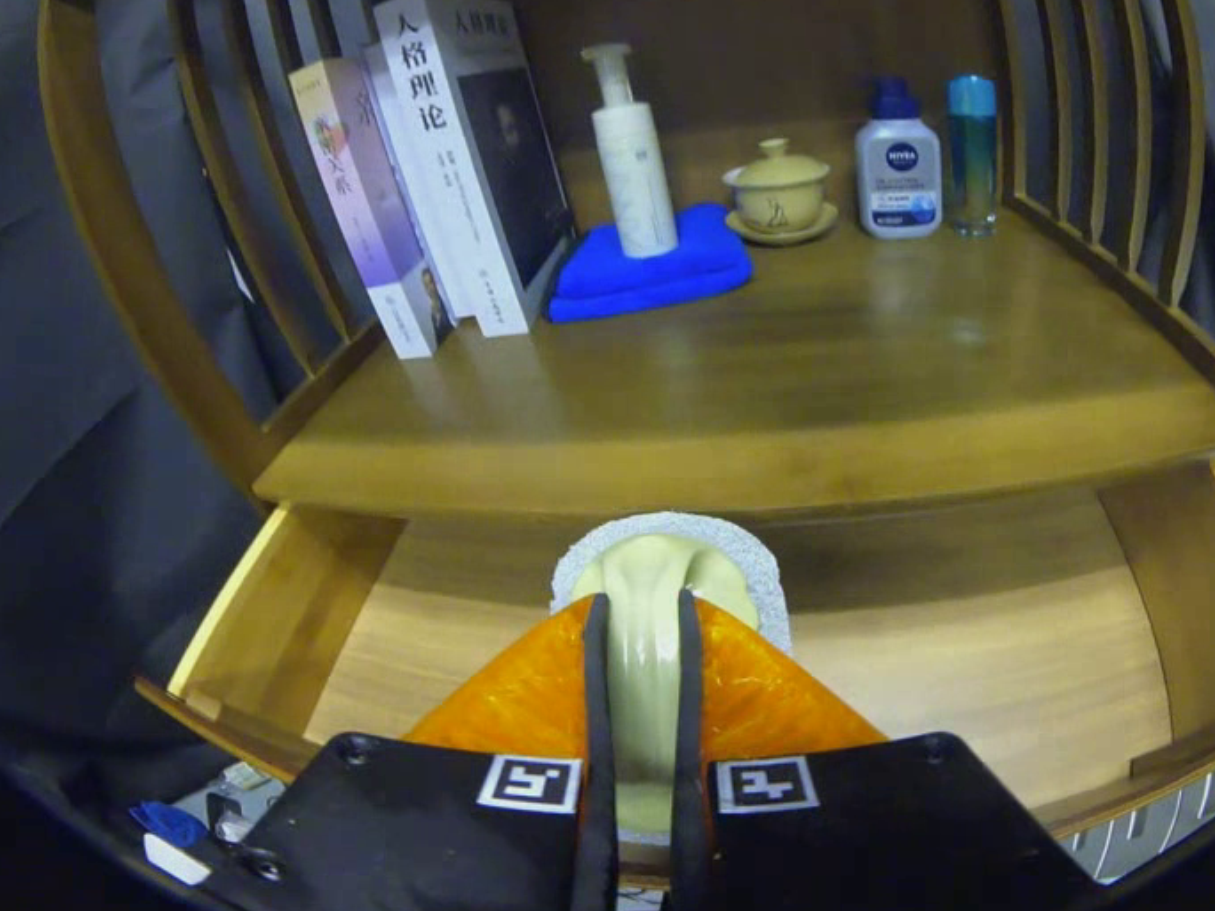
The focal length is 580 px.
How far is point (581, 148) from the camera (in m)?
0.458
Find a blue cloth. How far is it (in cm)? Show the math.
Pixel: (613, 285)
Edge pixels: (557, 284), (741, 242)
Apparent span = √((741 − 557)² + (284 − 242)²) = 189 px
Actual span ≈ 12.6 cm
Depth = focal length × actual span / apparent span = 580 × 12.6 / 189 = 38.7 cm
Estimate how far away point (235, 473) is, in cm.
26.3
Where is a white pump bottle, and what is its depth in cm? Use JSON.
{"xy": [620, 121], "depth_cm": 35.6}
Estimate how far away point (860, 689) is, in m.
0.237
